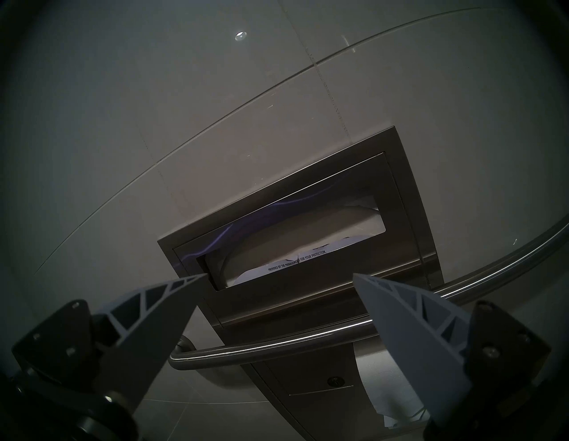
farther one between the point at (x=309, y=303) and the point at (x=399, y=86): the point at (x=309, y=303)
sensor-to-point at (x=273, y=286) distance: 38.6 cm
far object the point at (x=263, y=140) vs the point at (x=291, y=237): the point at (x=291, y=237)
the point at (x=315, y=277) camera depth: 36.7 cm
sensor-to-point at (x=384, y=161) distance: 28.5 cm
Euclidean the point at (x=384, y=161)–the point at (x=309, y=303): 27.1 cm
